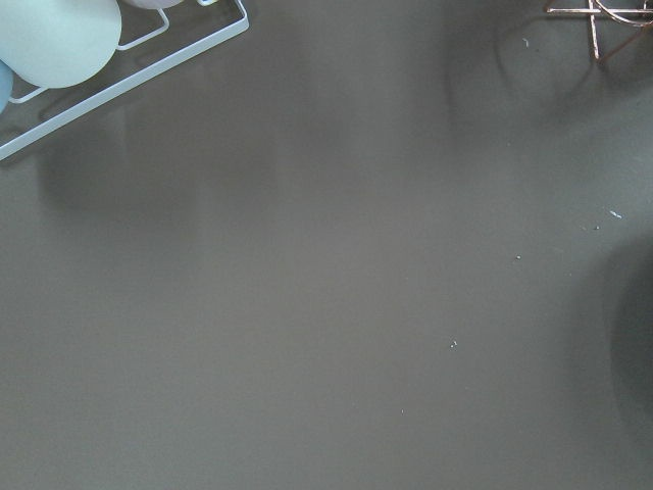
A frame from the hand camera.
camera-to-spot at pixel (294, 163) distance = 37 cm
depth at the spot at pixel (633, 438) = 36 cm
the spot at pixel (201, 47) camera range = 37 cm
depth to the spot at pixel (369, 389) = 36 cm
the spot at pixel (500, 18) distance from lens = 38 cm
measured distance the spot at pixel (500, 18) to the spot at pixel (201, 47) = 24 cm
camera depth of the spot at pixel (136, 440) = 35 cm
